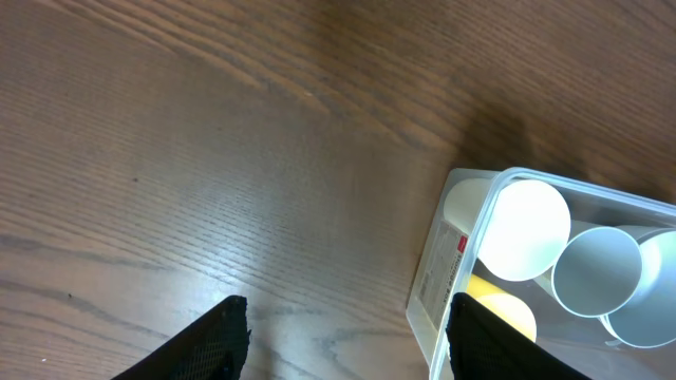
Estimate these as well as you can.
The sideways and vertical offset from the gripper's axis to the container located at <574, 337> is 26.9 cm to the right and 25.2 cm down.
The gripper's remaining advance to be level with the container located at <574, 337> is 20.7 cm.
From the end effector fingertips to the yellow cup located at <501, 302> it is 22.2 cm.
